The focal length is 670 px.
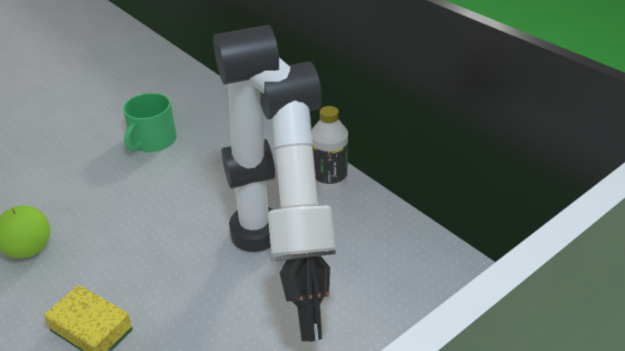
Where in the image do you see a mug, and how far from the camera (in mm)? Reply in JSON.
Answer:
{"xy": [151, 128], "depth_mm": 1201}

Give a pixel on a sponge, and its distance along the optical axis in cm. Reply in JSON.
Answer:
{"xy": [88, 321], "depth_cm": 88.9}

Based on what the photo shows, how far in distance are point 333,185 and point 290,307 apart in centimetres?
26.1

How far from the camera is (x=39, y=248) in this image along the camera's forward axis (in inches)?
39.82

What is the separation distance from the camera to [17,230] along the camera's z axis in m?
0.98

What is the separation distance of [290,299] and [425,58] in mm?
553

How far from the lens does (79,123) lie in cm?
131.2

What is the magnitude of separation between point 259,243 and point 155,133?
1.103 feet

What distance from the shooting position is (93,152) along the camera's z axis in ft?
4.06

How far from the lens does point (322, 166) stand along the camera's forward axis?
3.637ft

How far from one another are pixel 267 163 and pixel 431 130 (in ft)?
1.30

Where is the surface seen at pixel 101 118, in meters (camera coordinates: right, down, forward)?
(-0.424, -0.115, 1.325)

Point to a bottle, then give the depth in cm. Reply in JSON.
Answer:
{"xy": [330, 151], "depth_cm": 108.5}

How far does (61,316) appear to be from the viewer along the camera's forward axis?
2.939ft

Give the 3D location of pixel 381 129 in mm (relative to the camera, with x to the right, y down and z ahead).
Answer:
(136, -92, 1330)

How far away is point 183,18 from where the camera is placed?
179.6 centimetres

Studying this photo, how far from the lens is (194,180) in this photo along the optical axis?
1.17 metres
